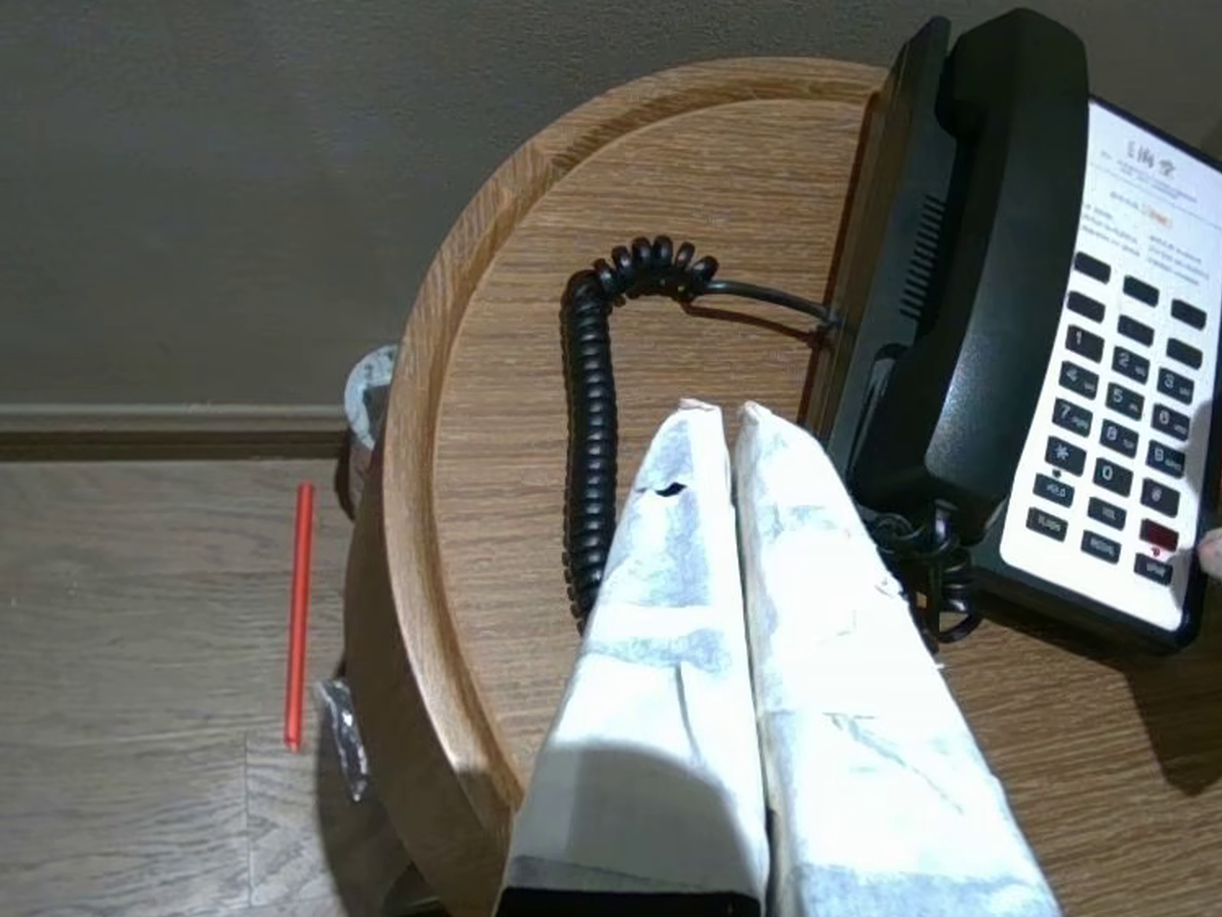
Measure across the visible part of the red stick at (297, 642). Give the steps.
Physical span ≈ 23.7 cm
Opposite edges: (292, 751), (305, 483)
Span in the image = √((305 − 292)² + (751 − 483)²) = 268 px
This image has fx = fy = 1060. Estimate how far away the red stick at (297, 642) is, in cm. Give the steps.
Depth = focal length × physical span / span in the image = 1060 × 23.7 / 268 = 93.7 cm
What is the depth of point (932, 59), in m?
0.398
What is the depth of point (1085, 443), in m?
0.368
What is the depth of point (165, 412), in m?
0.860
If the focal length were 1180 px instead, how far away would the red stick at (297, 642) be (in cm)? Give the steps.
Depth = focal length × physical span / span in the image = 1180 × 23.7 / 268 = 104.4 cm
